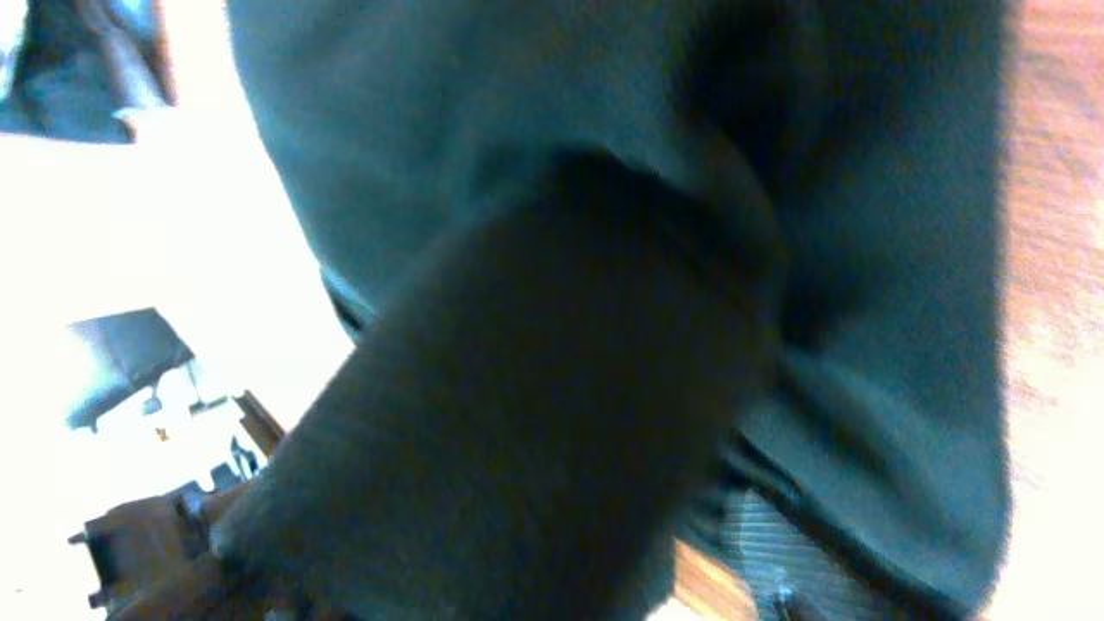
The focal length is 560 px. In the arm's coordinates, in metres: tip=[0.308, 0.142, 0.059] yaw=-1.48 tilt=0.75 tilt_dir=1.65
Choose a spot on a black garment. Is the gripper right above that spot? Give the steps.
Black garment: pixel (837, 171)
Spot straight below the gripper: (740, 363)
Error right in the image ≈ 0.019 m
Error up in the image ≈ 0.053 m
Image right, in the arm's axes = (cos(yaw), sin(yaw)) = (cos(-1.48), sin(-1.48)) = (0.091, -0.996)
Image up, in the arm's axes = (-sin(yaw), cos(yaw)) = (0.996, 0.091)
Move = error right × image right + error up × image up = 0.019 × (0.091, -0.996) + 0.053 × (0.996, 0.091) = (0.055, -0.014) m
New position = tip + move = (0.308, 0.142) + (0.055, -0.014) = (0.363, 0.128) m
Length of the move = √(0.055² + (-0.014)²) = 0.057 m
Lined up (within 0.02 m)? 0.057 ≥ 0.02, so no
